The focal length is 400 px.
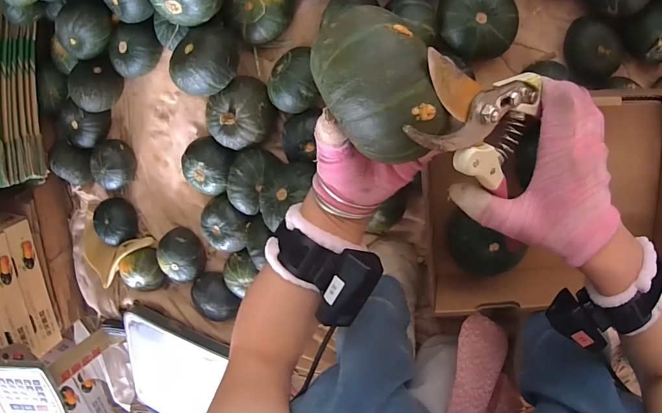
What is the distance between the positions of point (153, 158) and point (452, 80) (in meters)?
0.587

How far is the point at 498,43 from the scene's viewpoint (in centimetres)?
42.5

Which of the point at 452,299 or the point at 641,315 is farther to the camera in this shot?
the point at 452,299

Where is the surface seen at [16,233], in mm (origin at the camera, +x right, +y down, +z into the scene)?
(-613, 64, 597)

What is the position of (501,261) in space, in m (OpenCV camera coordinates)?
(0.203, 0.067, 0.442)

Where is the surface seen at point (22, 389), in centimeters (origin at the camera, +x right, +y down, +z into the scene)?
(-53.5, 33.2, 48.4)

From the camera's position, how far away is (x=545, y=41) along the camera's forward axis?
44.6 centimetres

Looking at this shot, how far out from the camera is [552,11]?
42.7 cm

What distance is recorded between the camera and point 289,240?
340 millimetres

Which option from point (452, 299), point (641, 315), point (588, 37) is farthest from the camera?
point (452, 299)

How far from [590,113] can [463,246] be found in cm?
24.5

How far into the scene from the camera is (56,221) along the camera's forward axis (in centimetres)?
71.9

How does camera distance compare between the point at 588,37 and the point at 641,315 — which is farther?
the point at 588,37

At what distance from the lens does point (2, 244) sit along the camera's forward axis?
562 mm

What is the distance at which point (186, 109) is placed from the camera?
607mm

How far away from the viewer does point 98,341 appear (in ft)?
2.373

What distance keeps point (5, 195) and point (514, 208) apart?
34.69 inches

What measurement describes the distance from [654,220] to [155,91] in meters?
0.810

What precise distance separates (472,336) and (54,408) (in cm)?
72.3

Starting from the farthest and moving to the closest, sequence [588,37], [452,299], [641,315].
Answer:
[452,299]
[588,37]
[641,315]

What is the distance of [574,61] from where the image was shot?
1.352 feet

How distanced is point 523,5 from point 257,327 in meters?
0.506
